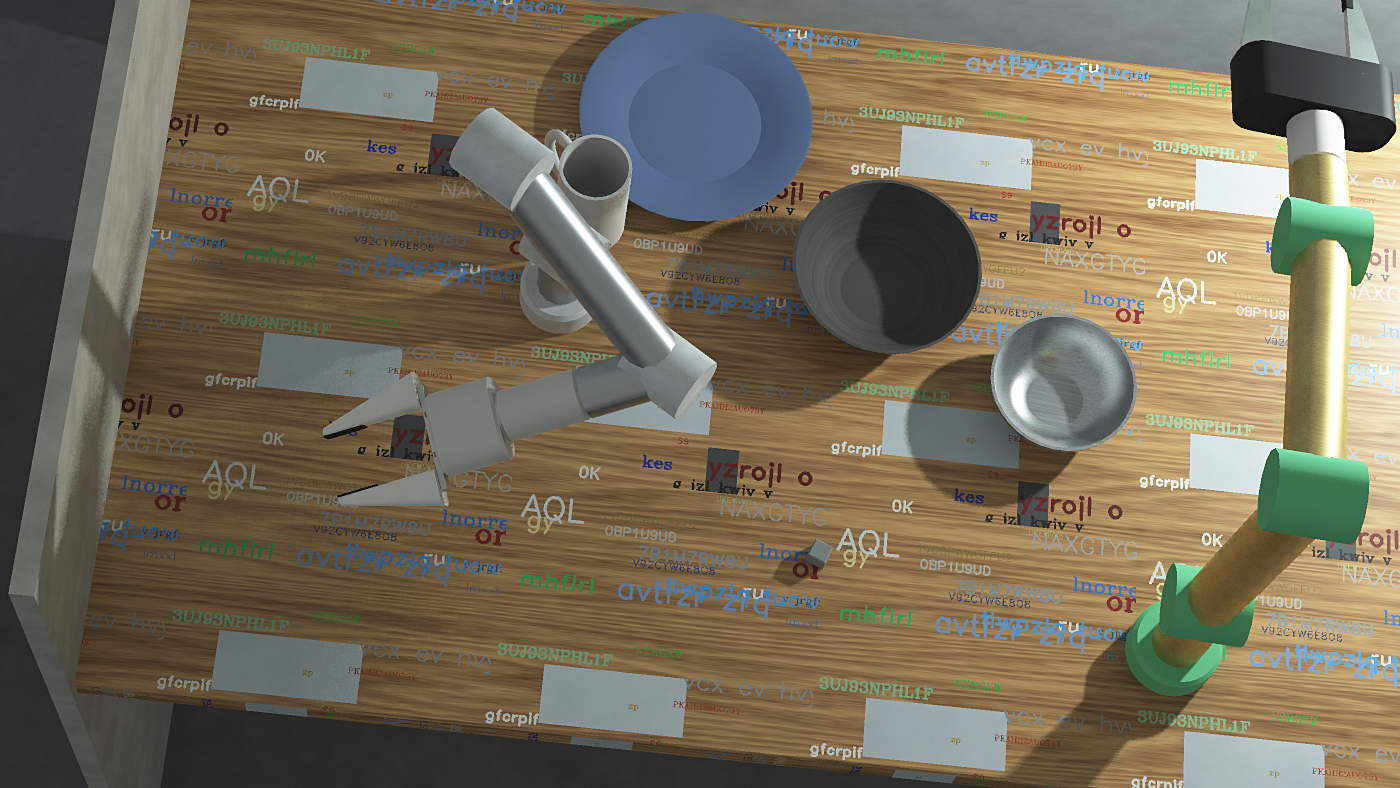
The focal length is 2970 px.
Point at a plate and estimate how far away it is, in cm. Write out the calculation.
Location: (700, 114)
Edge pixels: (633, 26), (764, 203)
Span in the image = √((764 − 633)² + (203 − 26)²) = 220 px
True span ≈ 22.0 cm
Depth = focal length × true span / span in the image = 2970 × 22.0 / 220 = 297.0 cm
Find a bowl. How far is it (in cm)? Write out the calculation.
Location: (887, 266)
Edge pixels: (793, 267), (981, 267)
Span in the image = 981 − 793 = 188 px
True span ≈ 17.4 cm
Depth = focal length × true span / span in the image = 2970 × 17.4 / 188 = 274.9 cm
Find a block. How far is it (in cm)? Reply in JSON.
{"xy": [819, 553], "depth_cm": 264.8}
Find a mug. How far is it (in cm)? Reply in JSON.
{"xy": [594, 179], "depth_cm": 275.6}
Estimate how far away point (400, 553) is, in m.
2.63
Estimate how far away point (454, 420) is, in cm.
240.6
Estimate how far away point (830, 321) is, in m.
2.73
